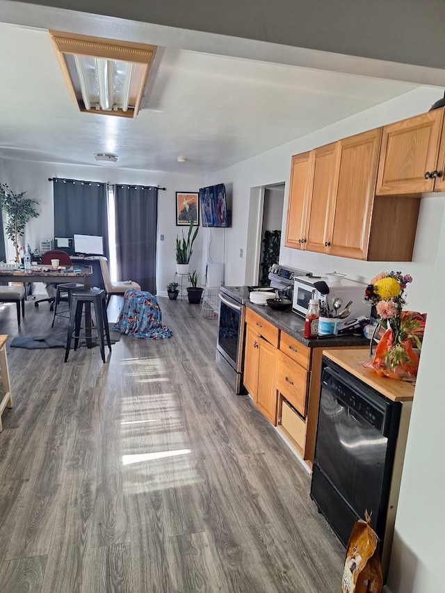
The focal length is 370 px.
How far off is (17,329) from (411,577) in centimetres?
499

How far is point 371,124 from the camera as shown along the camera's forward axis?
268cm

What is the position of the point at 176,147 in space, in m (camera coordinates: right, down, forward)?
(-0.56, -1.84, 4.59)

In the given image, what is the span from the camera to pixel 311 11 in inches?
54.4

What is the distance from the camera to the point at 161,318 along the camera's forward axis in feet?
17.4

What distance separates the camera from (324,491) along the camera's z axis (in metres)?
1.94

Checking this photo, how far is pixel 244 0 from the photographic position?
131 cm

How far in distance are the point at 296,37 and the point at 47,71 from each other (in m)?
1.71

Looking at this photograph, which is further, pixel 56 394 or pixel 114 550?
pixel 56 394

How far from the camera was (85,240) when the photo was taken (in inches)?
276

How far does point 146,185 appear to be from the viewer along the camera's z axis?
7223mm

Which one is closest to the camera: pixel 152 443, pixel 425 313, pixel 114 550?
pixel 114 550

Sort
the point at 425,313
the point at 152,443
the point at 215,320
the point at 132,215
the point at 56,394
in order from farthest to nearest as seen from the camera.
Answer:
the point at 132,215 → the point at 215,320 → the point at 56,394 → the point at 152,443 → the point at 425,313

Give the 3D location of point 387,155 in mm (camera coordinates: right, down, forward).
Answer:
(925, -790, 2082)

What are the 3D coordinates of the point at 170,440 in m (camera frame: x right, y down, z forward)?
(-0.36, 1.01, 2.61)

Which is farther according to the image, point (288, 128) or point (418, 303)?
point (288, 128)

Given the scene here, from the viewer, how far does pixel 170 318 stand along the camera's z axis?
5934 mm

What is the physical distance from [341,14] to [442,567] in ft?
6.62

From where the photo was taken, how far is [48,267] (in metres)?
4.75

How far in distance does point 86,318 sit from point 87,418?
5.73 ft

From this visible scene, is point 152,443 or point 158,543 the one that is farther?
point 152,443

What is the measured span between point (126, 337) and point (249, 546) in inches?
134

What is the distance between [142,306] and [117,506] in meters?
3.22
